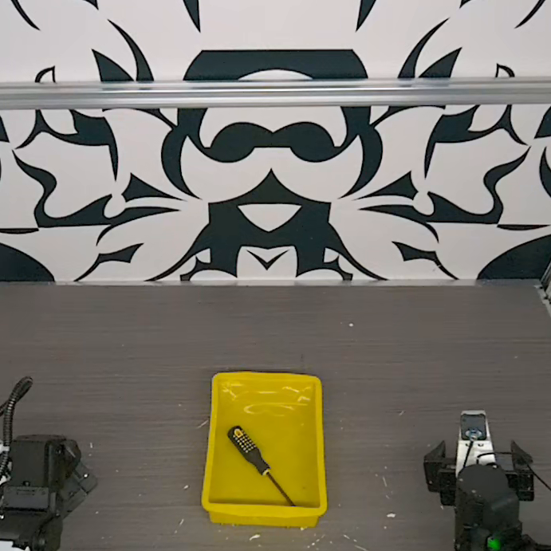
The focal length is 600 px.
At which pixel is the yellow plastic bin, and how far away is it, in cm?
(265, 465), 95.8 cm
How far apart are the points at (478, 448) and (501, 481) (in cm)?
8.0
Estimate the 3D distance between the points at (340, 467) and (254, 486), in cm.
14.6
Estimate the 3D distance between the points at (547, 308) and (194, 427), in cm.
76.3
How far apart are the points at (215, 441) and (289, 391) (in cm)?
19.0
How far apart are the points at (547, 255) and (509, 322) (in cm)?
16.9
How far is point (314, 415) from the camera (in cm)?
95.9
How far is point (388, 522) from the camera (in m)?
0.919
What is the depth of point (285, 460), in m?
0.974
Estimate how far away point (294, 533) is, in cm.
90.9
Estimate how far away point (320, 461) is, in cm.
90.3
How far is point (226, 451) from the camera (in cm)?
99.2
